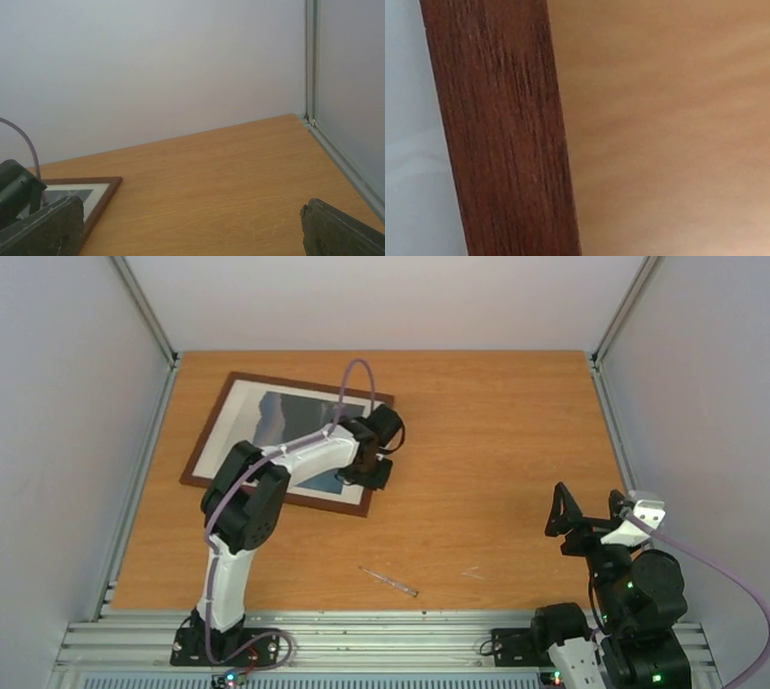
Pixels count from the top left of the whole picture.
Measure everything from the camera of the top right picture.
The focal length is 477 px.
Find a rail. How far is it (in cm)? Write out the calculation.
Pixel: (505, 128)
Edge pixels: (456, 182), (568, 164)
Span in pixels = √((568 - 456)² + (182 - 164)²) = 113 px
True span ≈ 2.1 cm
Distance = focal length · true span / span in pixels = 477 · 2.1 / 113 = 8.9 cm
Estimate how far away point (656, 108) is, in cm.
9.6
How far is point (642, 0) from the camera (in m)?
0.091
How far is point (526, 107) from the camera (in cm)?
8.3
